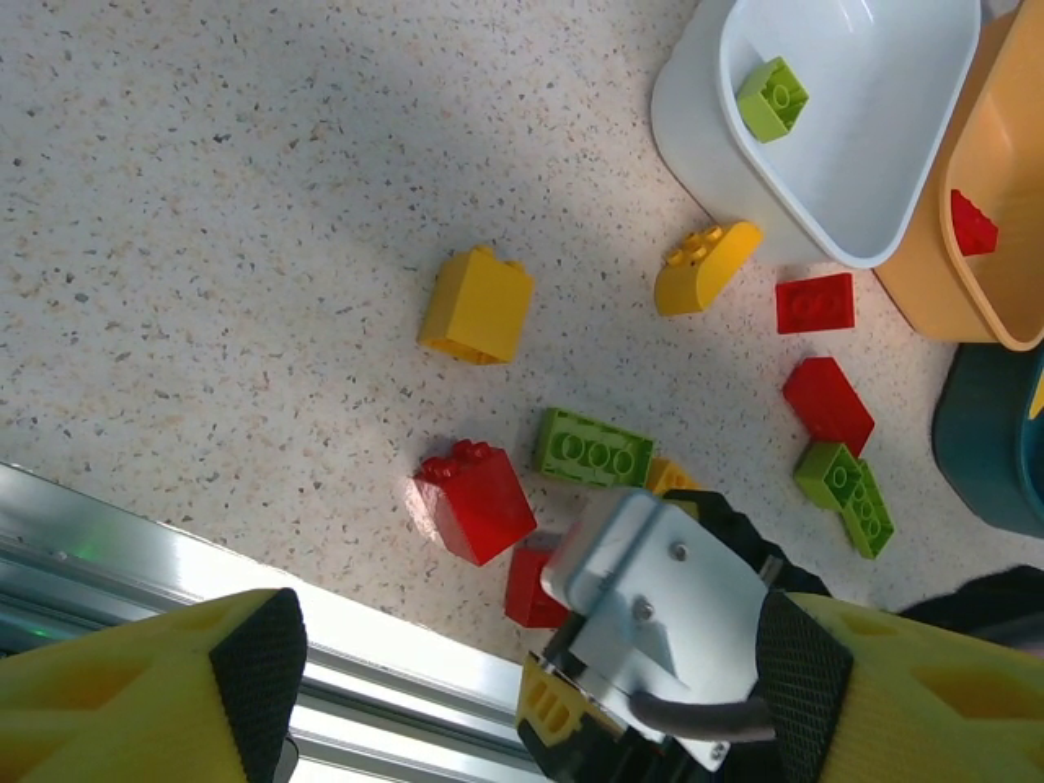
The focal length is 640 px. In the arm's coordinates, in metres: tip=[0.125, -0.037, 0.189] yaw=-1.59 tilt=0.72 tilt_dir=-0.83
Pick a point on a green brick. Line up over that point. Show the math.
Green brick: pixel (827, 477)
Going straight down, the gripper lands at: (285, 479)
Gap right in the image ≈ 0.316 m
Gap up in the image ≈ -0.018 m
Image right, in the arm's axes = (cos(yaw), sin(yaw)) = (cos(-1.59), sin(-1.59)) = (-0.019, -1.000)
Image up, in the arm's axes = (-sin(yaw), cos(yaw)) = (1.000, -0.019)
Move = gap right × image right + gap up × image up = 0.316 × (-0.019, -1.000) + (-0.018) × (1.000, -0.019) = (-0.024, -0.316) m
New position = tip + move = (0.125, -0.037) + (-0.024, -0.316) = (0.101, -0.353) m
Distance to move = √((-0.024)² + (-0.316)²) = 0.317 m
Lined up to begin with (within 0.02 m)? 0.317 ≥ 0.02, so no
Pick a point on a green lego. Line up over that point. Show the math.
Green lego: pixel (581, 449)
Going straight down, the gripper lands at: (285, 479)
Gap right in the image ≈ 0.134 m
Gap up in the image ≈ 0.008 m
Image right, in the arm's axes = (cos(yaw), sin(yaw)) = (cos(-1.59), sin(-1.59)) = (-0.019, -1.000)
Image up, in the arm's axes = (-sin(yaw), cos(yaw)) = (1.000, -0.019)
Move = gap right × image right + gap up × image up = 0.134 × (-0.019, -1.000) + 0.008 × (1.000, -0.019) = (0.005, -0.134) m
New position = tip + move = (0.125, -0.037) + (0.005, -0.134) = (0.130, -0.171) m
Distance to move = √(0.005² + (-0.134)²) = 0.134 m
Lined up to begin with (within 0.02 m)? 0.134 ≥ 0.02, so no
